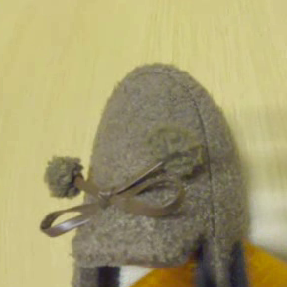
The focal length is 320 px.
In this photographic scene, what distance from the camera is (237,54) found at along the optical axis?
0.738ft

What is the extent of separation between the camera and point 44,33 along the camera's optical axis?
319 mm

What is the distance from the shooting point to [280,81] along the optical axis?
20.1cm

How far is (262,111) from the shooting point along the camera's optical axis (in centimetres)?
19.5

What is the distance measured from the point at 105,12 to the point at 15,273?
282mm

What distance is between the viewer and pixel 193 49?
9.49 inches

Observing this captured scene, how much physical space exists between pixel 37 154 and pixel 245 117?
154 millimetres

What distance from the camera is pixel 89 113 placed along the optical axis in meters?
0.238

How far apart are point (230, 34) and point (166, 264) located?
0.204 meters

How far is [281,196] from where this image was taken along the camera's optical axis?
165 millimetres

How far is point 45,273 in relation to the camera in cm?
18.4

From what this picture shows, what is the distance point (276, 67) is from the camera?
0.208m

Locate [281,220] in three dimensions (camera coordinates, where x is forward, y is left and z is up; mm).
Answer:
(158, -72, -50)

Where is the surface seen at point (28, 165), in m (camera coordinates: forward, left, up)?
(0.232, 0.089, -0.021)

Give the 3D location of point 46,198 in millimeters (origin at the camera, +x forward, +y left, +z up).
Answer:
(212, 69, -44)
